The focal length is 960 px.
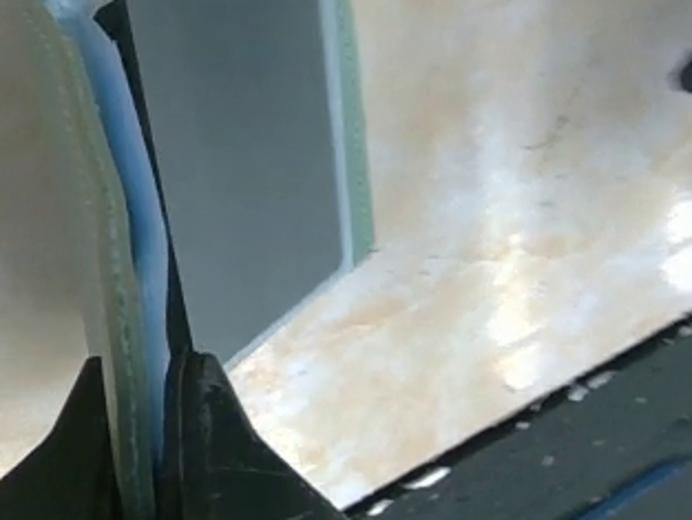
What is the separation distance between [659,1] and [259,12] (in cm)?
12.8

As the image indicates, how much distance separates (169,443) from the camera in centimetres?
10.6

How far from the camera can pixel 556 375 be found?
0.32 metres

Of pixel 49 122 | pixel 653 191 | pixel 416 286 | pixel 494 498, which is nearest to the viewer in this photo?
pixel 49 122

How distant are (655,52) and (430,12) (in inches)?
3.12

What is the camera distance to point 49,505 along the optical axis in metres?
0.09

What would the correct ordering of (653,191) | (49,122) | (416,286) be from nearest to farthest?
(49,122) < (416,286) < (653,191)

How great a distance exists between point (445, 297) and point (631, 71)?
0.08m

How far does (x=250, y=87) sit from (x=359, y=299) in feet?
0.27

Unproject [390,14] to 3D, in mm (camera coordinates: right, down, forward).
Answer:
(9, -54, 215)

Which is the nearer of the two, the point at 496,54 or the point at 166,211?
the point at 166,211

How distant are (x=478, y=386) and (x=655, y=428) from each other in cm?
9.5

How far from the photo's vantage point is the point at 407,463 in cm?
29.6

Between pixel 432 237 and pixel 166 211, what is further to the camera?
pixel 432 237

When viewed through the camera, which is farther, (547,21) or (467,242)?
(467,242)

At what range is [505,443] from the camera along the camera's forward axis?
0.32 meters

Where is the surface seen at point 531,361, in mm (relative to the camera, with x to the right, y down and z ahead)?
(54, 31, 305)

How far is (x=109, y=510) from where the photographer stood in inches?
3.77

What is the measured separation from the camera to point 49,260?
0.635ft

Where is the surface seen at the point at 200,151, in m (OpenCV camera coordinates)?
(-0.028, -0.021, 0.179)

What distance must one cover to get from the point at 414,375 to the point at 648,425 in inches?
4.62

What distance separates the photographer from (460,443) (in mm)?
306

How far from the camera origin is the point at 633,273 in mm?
313
